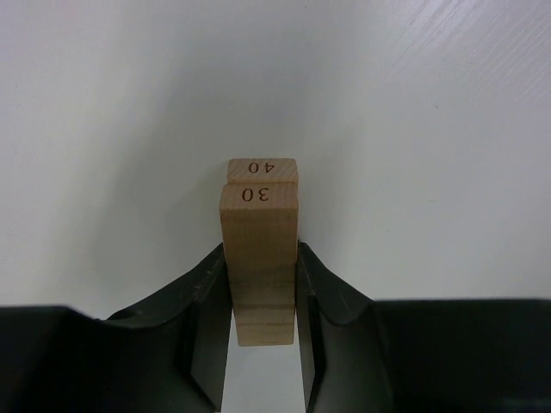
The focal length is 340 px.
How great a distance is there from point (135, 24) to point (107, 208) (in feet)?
0.232

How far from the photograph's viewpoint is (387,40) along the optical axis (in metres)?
0.102

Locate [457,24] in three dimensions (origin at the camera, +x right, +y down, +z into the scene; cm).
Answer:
(5.4, -5.5, 10.0)

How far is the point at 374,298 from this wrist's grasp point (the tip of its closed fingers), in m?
0.067

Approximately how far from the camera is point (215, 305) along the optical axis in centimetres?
10.5

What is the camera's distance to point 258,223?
0.107m

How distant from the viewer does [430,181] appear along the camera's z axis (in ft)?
0.436

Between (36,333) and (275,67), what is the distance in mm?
94

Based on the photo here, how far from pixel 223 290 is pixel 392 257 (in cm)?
8.2

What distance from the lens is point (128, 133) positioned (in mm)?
116

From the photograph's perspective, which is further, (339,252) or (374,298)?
(374,298)

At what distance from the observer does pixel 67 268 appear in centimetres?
15.3

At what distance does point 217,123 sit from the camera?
11.5cm

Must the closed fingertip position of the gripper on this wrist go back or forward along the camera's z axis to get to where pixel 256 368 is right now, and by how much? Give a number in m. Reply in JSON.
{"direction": "forward", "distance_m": 0.059}

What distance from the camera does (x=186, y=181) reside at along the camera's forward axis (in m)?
0.128

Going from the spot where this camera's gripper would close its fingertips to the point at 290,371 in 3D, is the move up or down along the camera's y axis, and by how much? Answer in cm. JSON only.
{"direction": "down", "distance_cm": 8.5}

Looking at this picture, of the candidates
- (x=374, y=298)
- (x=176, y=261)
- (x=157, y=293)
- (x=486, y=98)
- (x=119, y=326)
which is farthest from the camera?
(x=374, y=298)

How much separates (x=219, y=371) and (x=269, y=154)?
0.077 meters

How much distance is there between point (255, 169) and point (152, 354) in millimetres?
75

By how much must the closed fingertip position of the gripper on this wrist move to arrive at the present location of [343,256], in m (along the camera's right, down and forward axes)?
(0.036, 0.004, 0.006)

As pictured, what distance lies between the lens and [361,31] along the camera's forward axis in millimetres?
100

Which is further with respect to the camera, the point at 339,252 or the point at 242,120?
the point at 339,252

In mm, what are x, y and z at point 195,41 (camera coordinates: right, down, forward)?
(-25, -49, 100)

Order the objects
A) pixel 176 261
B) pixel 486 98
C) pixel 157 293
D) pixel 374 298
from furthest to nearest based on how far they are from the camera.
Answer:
pixel 374 298 → pixel 176 261 → pixel 486 98 → pixel 157 293

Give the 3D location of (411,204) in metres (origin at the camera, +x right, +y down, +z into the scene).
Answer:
(0.055, -0.001, 0.139)

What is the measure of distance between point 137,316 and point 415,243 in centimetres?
12.3

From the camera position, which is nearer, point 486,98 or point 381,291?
point 486,98
